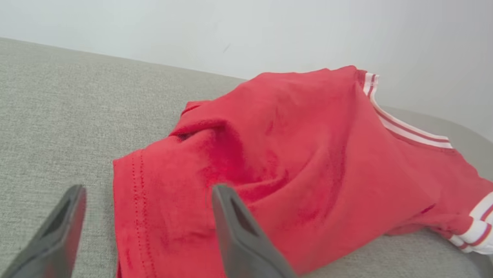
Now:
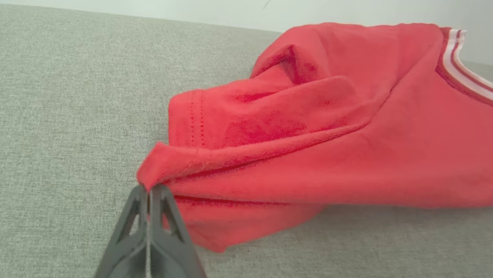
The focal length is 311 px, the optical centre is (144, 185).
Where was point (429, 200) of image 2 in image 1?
[311, 258]
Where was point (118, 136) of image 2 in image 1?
[14, 175]
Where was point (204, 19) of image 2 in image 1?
[166, 58]
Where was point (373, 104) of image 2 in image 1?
[271, 158]
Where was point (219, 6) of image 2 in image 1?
[181, 46]
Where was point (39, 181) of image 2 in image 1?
out of view
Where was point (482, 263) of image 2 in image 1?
out of view
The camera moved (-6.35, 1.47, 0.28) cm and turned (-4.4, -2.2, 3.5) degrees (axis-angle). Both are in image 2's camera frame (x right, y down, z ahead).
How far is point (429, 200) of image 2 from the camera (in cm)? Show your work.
Match in image 1: (311, 258)
Lens distortion: too large to triangulate
Depth ≈ 18.3 cm
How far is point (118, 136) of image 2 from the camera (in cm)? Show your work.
Match in image 1: (14, 175)
Lens distortion: small
Corrected for the turn = (14, 175) rotated by (4.4, 2.2, -3.5) degrees = (26, 159)
Shift in x = 26 − 118 = -92 px
Pixels from centre = 26 − 144 = -118 px
Depth = (focal length × move right − pixels from centre × move ahead) / shift = (311 × (-6.35) − (-118) × 0.28) / (-92) = (-1974.85 − (-33.04)) / (-92) = -1941.81 / (-92) = 21.1 cm
